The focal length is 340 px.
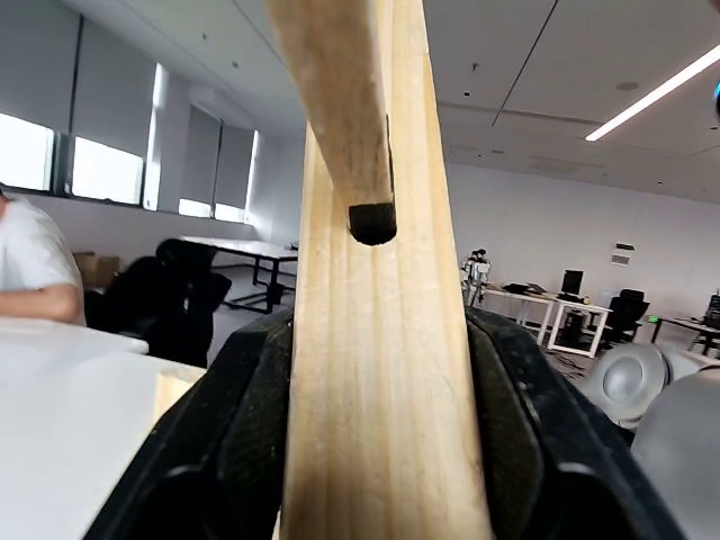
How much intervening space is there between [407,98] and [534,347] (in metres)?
0.078

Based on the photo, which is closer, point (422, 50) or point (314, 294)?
point (314, 294)

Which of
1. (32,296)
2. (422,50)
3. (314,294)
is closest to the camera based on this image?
(314,294)

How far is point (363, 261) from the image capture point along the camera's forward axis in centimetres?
7.8

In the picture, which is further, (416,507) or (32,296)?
(32,296)

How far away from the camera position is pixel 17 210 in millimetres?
871

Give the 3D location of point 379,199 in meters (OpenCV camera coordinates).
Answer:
(0.002, -0.020, 0.075)

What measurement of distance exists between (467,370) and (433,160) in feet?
0.177

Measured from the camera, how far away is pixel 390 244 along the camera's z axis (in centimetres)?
8.0

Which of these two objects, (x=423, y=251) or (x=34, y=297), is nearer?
(x=423, y=251)

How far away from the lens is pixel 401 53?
4.14 inches

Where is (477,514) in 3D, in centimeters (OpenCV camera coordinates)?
(2.0, 4.1, 6.2)

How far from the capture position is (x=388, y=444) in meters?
0.067

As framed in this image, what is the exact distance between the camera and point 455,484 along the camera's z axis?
0.064 metres

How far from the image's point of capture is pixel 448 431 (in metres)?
0.068

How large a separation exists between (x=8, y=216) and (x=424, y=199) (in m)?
1.221

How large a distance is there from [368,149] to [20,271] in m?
1.154

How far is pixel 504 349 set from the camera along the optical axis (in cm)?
6.7

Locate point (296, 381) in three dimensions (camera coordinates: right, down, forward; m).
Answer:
(-0.016, 0.019, 0.072)

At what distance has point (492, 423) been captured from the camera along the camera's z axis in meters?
0.064

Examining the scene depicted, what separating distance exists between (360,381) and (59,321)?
3.494 ft

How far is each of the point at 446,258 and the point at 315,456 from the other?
0.168 ft

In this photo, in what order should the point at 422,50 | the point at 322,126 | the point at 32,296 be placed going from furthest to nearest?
the point at 32,296 → the point at 422,50 → the point at 322,126
